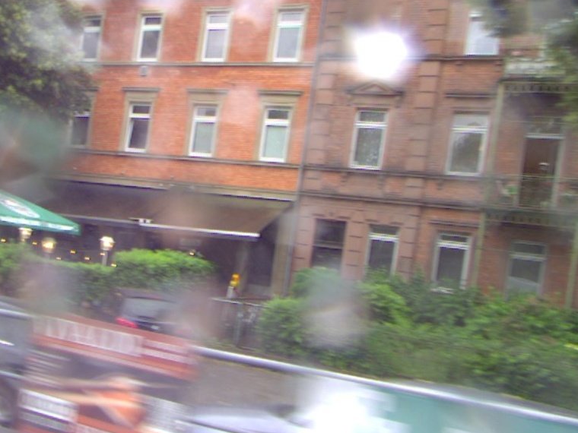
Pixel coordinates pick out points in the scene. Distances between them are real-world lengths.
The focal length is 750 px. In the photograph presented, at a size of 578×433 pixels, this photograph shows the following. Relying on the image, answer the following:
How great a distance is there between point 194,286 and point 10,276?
939 cm

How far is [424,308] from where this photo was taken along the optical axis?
24.6 meters

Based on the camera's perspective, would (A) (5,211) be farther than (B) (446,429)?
Yes

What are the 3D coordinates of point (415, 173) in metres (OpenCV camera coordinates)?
(3.89, -1.29, 25.59)

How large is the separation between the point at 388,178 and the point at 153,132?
8.98 m

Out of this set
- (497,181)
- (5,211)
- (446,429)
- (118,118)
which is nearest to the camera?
(446,429)

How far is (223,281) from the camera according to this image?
27040 millimetres

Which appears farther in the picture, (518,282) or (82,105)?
(82,105)

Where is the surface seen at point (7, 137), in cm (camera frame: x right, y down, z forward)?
(-954, -268, 2458)

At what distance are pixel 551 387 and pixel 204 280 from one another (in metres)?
10.8

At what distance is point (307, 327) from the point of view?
1890 cm

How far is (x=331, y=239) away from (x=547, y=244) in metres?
8.03

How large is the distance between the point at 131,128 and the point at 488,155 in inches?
512

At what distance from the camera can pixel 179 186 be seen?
2792 cm

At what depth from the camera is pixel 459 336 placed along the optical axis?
2228 cm

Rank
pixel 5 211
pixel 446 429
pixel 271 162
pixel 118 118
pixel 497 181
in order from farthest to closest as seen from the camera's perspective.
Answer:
pixel 118 118
pixel 271 162
pixel 497 181
pixel 5 211
pixel 446 429

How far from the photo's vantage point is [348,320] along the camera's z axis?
19.6 m

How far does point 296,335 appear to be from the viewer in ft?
61.7

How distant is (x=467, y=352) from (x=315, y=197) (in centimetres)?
911

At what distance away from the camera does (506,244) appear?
2472cm

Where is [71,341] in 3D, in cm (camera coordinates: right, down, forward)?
(-137, 76, 459)

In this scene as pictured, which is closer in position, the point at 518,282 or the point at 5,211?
the point at 5,211

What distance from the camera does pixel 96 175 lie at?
29.3 metres
